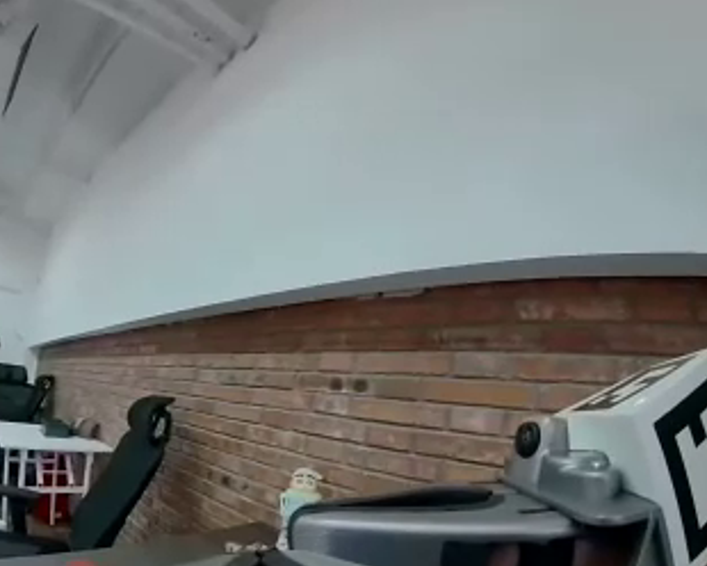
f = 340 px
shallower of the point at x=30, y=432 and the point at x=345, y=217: The point at x=345, y=217
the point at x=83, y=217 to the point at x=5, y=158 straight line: 4.0 ft
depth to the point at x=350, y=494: 2.5 ft
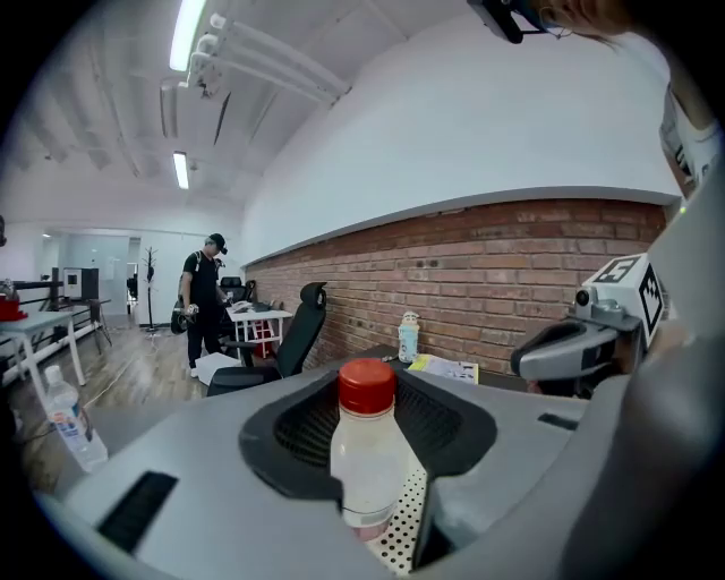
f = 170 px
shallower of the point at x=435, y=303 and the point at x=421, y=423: The point at x=421, y=423
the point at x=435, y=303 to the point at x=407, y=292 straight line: 0.5 ft
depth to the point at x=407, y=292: 2.8 ft
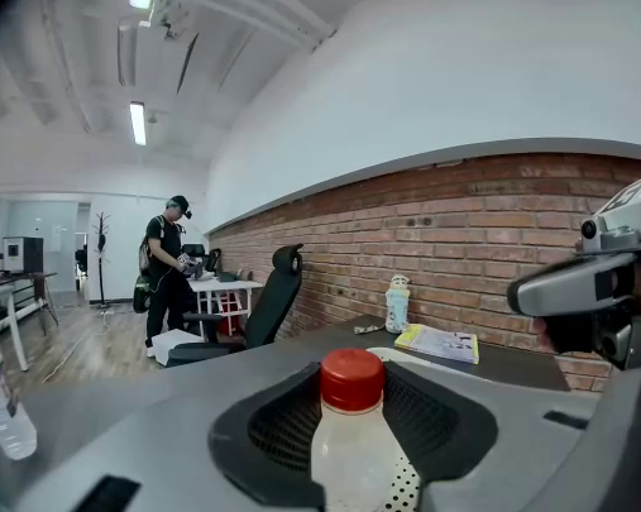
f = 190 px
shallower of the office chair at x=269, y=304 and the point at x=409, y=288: The point at x=409, y=288
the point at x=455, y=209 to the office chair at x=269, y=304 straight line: 3.3 ft
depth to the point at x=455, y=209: 2.0 ft
